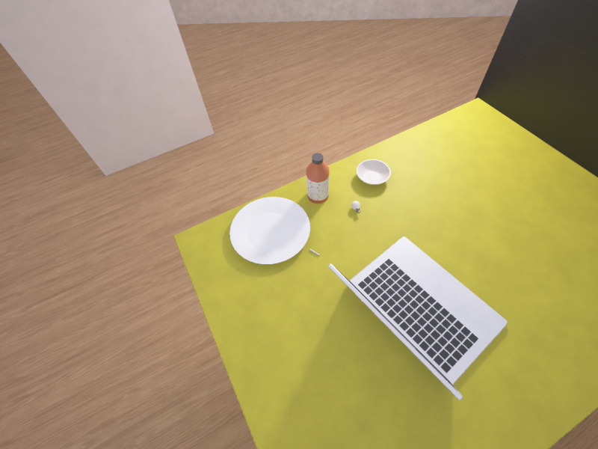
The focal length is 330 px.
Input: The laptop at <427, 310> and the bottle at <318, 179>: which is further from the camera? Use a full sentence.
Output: Seen from the camera, of the laptop at <427, 310> and the bottle at <318, 179> the further one is the bottle.
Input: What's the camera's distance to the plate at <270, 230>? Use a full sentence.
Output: The plate at <270, 230> lies at roughly 0.928 m from the camera.
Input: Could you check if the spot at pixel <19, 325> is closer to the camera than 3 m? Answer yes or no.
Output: Yes
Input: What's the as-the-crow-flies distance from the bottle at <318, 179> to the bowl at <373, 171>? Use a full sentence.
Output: The vector from the bottle at <318, 179> to the bowl at <373, 171> has a length of 0.234 m.
